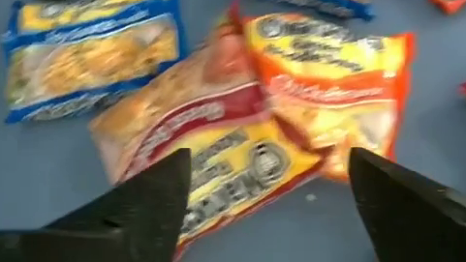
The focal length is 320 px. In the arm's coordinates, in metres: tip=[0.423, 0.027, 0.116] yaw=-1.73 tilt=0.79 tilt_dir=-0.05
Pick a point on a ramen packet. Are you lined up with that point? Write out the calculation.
Ramen packet: at (259, 123)
Where the gripper would land if lowered straight down: (278, 192)
Error right in the picture ≈ -0.008 m
Error up in the picture ≈ 0.033 m
Picture right, in the arm's axes = (cos(yaw), sin(yaw)) = (cos(-1.73), sin(-1.73)) = (-0.159, -0.987)
Picture up, in the arm's axes = (-sin(yaw), cos(yaw)) = (0.987, -0.159)
Move = error right × picture right + error up × picture up = -0.008 × (-0.159, -0.987) + 0.033 × (0.987, -0.159) = (0.034, 0.003) m
Target = tip + move = (0.423, 0.027) + (0.034, 0.003) = (0.457, 0.030) m
Length of the move = √(0.034² + 0.003²) = 0.034 m
Lined up (within 0.02 m)? 0.034 ≥ 0.02, so no
